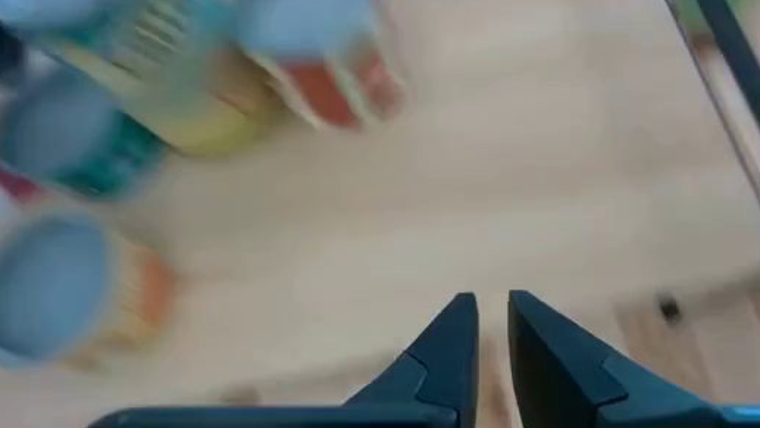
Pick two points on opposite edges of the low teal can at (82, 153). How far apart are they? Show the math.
Physical size ≈ 6.7 cm
Opposite edges: (19, 95), (125, 193)
Apparent size = √((125 − 19)² + (193 − 95)²) = 144 px
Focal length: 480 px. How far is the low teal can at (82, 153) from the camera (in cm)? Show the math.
Distance = focal length × physical size / apparent size = 480 × 6.7 / 144 = 22.3 cm
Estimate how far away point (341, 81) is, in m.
0.193
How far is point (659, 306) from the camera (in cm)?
20.2
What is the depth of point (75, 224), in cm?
19.8
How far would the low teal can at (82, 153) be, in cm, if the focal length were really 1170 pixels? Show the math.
Distance = focal length × physical size / apparent size = 1170 × 6.7 / 144 = 54.4 cm
